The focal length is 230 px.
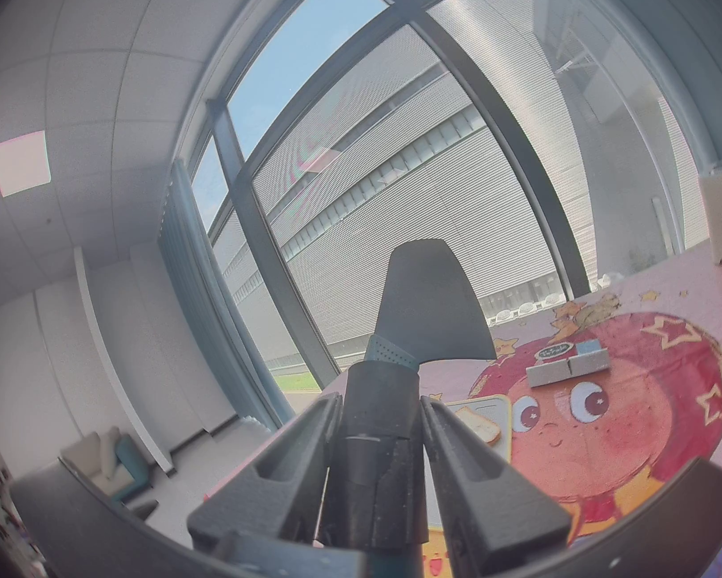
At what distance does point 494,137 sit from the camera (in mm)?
693

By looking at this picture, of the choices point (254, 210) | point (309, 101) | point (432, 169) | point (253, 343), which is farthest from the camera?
point (253, 343)

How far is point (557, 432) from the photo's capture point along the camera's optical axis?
0.571 ft

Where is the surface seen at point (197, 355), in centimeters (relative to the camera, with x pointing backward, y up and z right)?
(-281.9, -92.5, -227.3)

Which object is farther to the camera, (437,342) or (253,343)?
(253,343)

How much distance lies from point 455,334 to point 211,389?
3.70m

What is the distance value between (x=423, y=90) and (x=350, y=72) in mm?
438

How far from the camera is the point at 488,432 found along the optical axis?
0.731 ft

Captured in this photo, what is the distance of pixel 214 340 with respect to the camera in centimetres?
206.6

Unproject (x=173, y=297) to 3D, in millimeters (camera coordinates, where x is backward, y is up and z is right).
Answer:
(-2804, -139, -2671)

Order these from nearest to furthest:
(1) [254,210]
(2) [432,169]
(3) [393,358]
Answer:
(3) [393,358], (2) [432,169], (1) [254,210]

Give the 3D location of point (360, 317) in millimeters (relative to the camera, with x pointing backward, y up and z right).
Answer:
(-1379, -171, -4)

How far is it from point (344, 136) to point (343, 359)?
4.589 feet

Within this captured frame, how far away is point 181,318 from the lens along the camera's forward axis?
9.238 ft

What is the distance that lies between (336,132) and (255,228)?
2.746ft

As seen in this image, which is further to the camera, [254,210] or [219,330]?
[219,330]

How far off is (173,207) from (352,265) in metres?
2.21

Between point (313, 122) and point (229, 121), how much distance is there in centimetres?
103.2

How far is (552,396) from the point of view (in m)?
0.22

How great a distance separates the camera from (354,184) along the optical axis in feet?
3.67

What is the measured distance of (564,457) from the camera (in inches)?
5.63

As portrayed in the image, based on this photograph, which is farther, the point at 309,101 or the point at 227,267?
the point at 227,267

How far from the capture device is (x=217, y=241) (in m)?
2.04
